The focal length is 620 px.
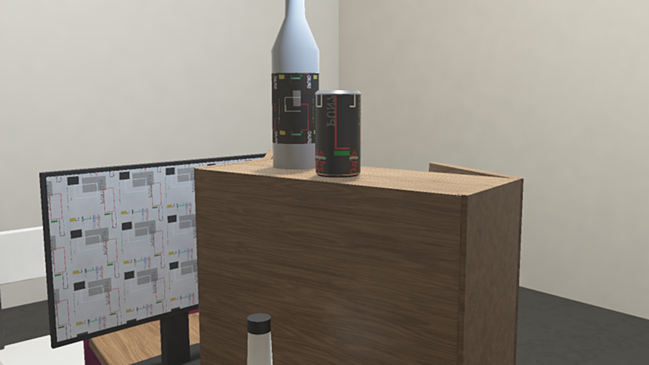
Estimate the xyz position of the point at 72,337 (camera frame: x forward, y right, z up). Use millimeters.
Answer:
(1140, -464, -287)

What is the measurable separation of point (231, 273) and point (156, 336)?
25.20 inches

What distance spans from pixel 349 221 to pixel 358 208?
0.023 meters

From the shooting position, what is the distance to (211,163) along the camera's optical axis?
4.298 feet

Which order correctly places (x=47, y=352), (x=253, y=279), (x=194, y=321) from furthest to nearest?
(x=47, y=352) → (x=194, y=321) → (x=253, y=279)

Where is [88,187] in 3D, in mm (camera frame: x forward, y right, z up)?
(1131, -433, -9)

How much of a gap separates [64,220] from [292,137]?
46.1cm

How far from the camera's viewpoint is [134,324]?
122.4cm

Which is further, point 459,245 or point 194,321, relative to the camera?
point 194,321

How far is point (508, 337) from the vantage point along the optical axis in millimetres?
865

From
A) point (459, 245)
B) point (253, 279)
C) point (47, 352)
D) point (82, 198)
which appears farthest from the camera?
point (47, 352)

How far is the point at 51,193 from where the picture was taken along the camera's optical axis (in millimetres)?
1086

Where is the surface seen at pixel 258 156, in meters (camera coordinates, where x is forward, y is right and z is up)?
(1.397, -0.148, 0.058)

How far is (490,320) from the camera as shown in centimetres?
80.5

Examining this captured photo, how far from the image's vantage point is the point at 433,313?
2.481ft

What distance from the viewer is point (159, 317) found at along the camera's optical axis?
126.2 centimetres

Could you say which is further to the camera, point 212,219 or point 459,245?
point 212,219

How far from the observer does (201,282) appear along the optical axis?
101.1 centimetres

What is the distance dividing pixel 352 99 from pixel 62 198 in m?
0.579

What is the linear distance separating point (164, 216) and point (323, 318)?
51.4 cm

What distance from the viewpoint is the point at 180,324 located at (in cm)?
130.9

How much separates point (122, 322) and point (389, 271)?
2.144ft
